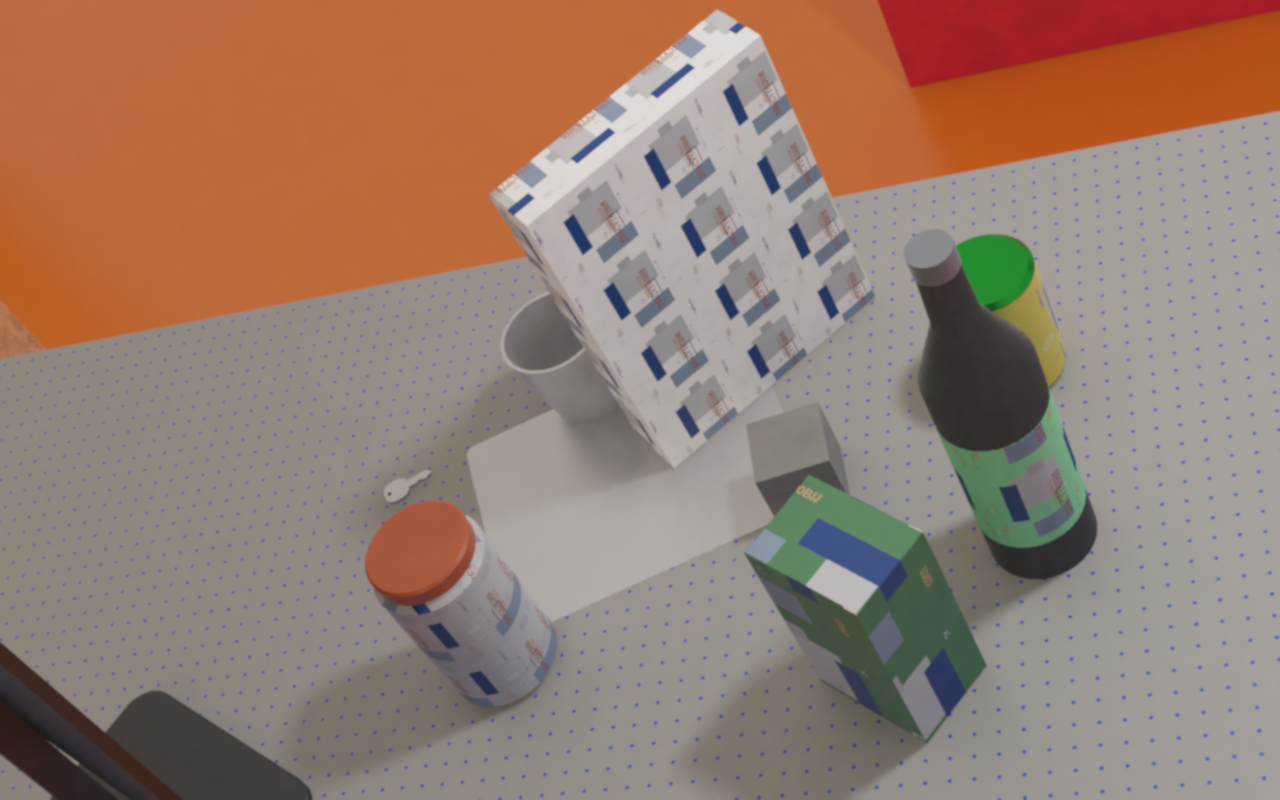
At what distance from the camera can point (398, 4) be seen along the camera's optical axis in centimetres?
369.0

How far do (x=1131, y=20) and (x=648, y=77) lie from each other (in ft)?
5.533

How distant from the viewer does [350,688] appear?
1527mm

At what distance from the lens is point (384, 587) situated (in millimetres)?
1365

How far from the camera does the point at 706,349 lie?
58.85 inches

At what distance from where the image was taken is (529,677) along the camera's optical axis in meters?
1.445

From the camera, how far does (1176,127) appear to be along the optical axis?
9.134 ft

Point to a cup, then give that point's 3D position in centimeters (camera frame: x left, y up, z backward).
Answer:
(551, 346), at (7.2, 4.3, -161.8)

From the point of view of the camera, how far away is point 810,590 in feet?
4.010

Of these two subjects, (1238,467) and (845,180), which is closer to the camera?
(1238,467)

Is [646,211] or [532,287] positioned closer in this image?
[646,211]

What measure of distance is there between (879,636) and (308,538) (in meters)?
0.594

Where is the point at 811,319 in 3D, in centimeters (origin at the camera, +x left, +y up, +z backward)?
(-13.3, 6.2, -154.3)

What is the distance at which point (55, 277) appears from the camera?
3565 mm

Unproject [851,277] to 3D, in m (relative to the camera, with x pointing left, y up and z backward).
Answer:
(-0.164, 0.095, -1.545)

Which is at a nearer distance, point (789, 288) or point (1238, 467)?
point (1238, 467)

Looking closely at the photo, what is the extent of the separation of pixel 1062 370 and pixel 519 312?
1.404 ft

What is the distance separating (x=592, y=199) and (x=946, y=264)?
0.297 metres
